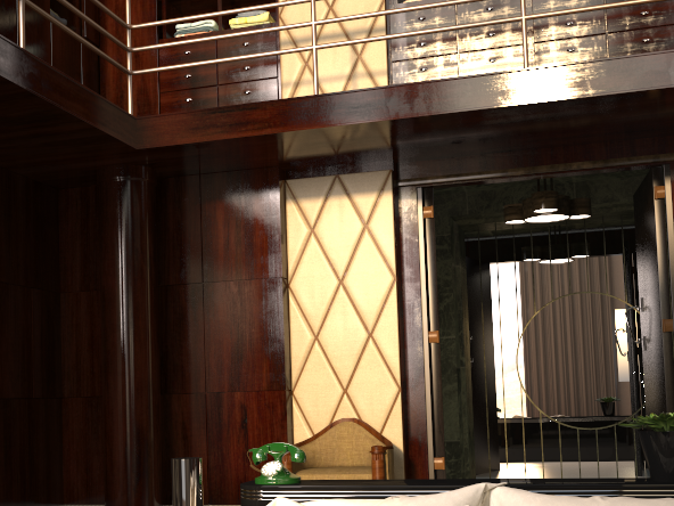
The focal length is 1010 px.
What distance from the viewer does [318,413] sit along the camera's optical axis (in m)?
5.40

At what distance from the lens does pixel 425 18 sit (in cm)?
562

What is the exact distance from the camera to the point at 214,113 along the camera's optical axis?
196 inches

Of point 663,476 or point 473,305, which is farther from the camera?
point 473,305

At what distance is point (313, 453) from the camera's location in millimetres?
5163

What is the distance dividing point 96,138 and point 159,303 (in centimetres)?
117

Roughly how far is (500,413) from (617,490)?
4.20 meters

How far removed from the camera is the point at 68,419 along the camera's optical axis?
5.65 m

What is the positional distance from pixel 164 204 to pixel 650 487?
11.4 ft

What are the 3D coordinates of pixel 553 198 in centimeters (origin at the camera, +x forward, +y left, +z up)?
(588, -122, 30)

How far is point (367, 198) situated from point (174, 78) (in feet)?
4.58

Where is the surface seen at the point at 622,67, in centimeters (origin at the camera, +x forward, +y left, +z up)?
(454, -122, 79)

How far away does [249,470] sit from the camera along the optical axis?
17.6ft

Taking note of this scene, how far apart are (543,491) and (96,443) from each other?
3.31 metres

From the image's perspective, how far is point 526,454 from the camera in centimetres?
699

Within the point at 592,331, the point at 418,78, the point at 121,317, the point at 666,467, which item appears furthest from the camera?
the point at 592,331

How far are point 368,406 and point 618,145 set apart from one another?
1861 millimetres

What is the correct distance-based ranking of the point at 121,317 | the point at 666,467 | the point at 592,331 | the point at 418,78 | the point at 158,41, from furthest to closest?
the point at 592,331 > the point at 158,41 > the point at 418,78 > the point at 121,317 > the point at 666,467

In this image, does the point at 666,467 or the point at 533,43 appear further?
the point at 533,43

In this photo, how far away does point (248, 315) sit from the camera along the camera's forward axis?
5.47 metres

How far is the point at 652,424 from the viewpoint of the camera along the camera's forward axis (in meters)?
2.99

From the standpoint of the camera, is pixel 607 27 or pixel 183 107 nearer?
pixel 607 27

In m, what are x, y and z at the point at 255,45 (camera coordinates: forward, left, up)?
(5.83, 0.47, 1.18)
